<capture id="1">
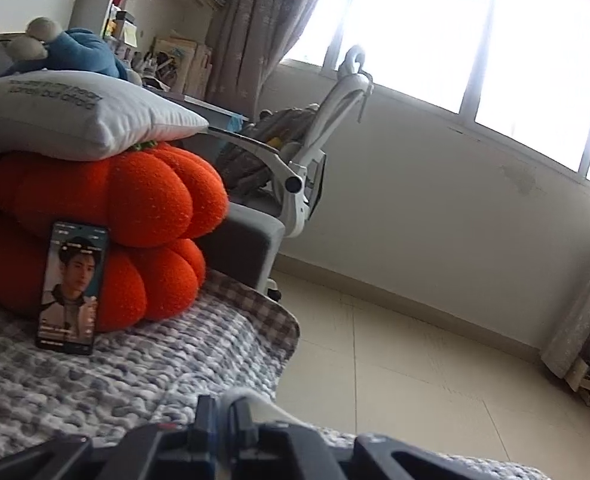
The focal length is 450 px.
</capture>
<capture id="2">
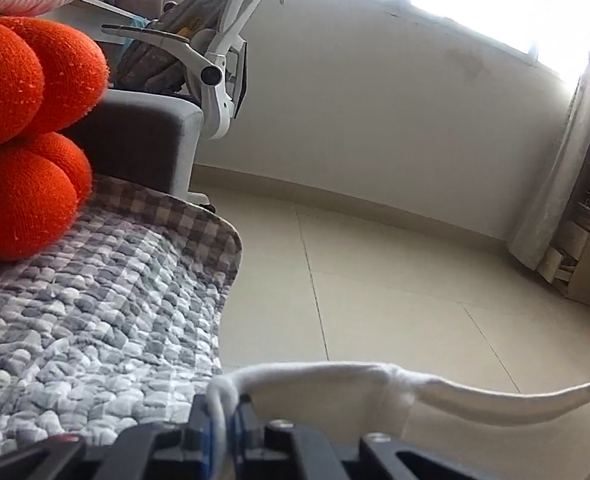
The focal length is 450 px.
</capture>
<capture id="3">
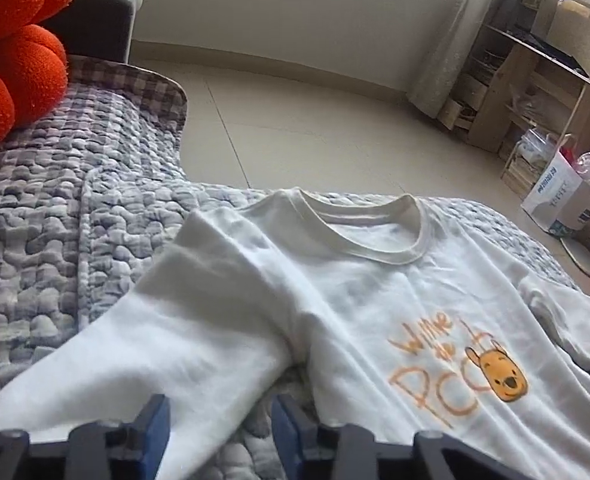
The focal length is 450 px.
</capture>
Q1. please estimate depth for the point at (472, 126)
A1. Approximately 236 centimetres.

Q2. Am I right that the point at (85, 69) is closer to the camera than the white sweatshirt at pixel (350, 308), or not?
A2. No.

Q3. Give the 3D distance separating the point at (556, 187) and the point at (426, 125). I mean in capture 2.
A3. Approximately 75 centimetres.

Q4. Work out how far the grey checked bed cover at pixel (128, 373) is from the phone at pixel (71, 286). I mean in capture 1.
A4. Approximately 13 centimetres.

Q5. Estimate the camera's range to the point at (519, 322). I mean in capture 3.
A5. Approximately 38 centimetres.

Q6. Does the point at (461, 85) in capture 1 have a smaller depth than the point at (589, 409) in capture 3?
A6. No.

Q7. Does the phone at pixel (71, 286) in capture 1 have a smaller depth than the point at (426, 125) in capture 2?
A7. Yes.

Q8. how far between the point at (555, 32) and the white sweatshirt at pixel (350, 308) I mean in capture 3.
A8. Approximately 274 centimetres.

